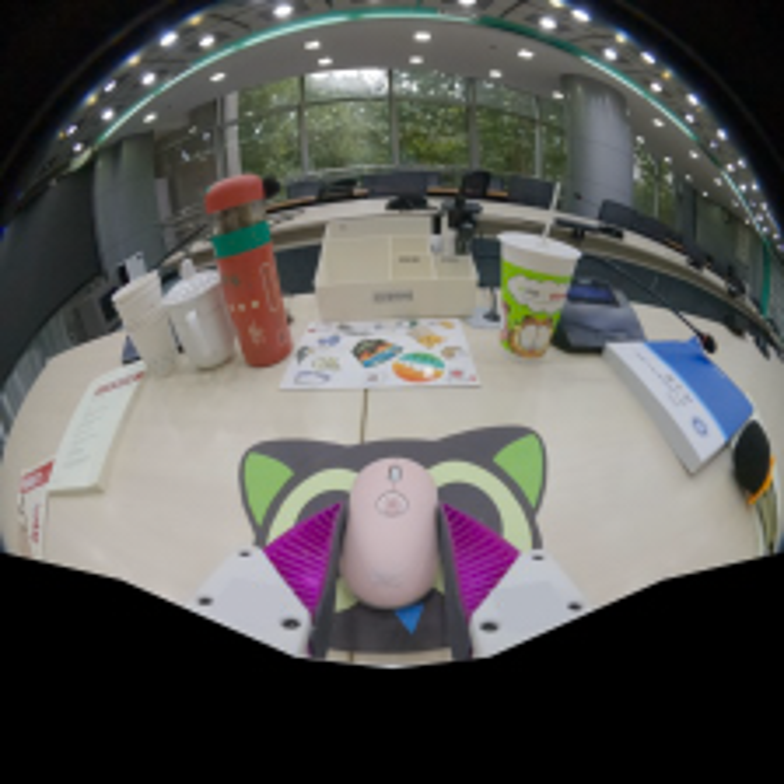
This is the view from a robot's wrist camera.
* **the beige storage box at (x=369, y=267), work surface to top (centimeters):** 11.1
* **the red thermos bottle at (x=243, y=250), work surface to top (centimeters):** 21.2
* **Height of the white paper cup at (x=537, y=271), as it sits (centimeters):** 13.3
